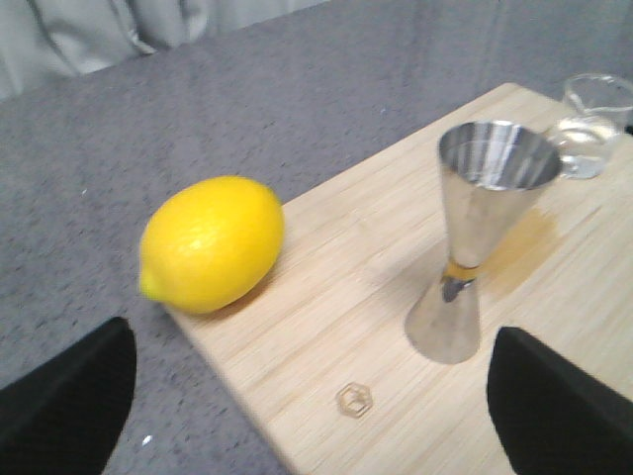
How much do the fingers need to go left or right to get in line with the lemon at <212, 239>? 5.0 centimetres left.
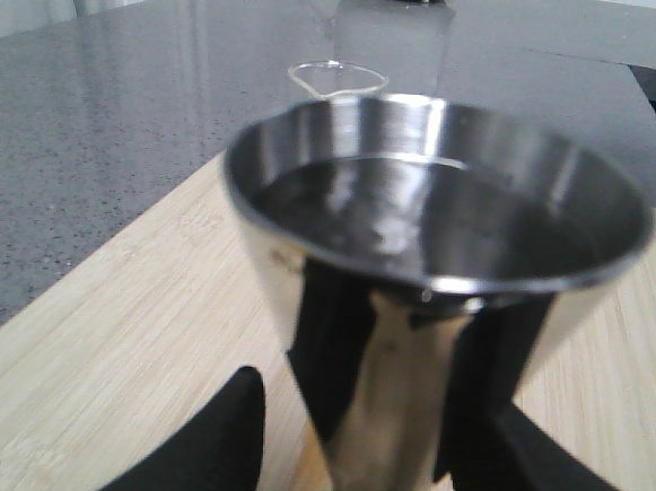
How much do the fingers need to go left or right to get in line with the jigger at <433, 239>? 1.3 centimetres right.
